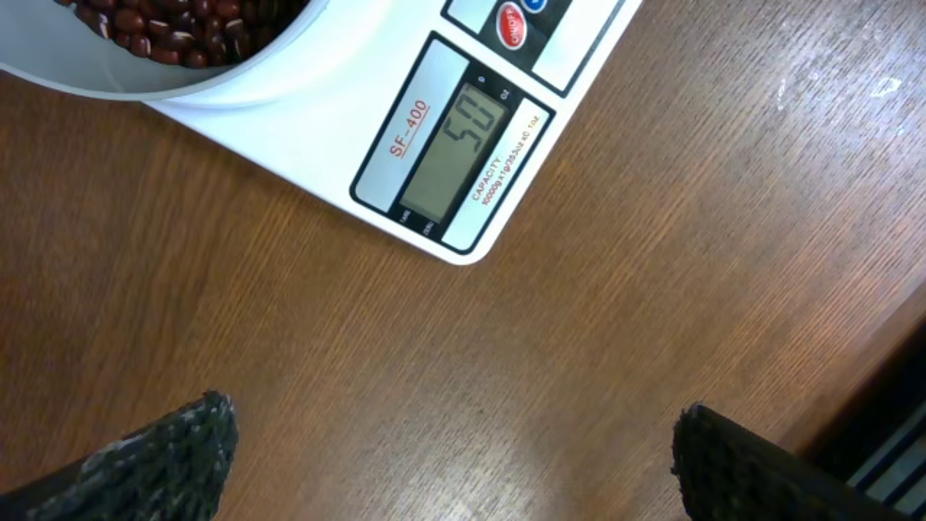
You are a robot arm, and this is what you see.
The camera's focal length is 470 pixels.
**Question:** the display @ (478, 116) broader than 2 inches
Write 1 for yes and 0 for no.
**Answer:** 0

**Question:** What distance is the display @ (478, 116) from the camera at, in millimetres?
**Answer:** 179 millimetres

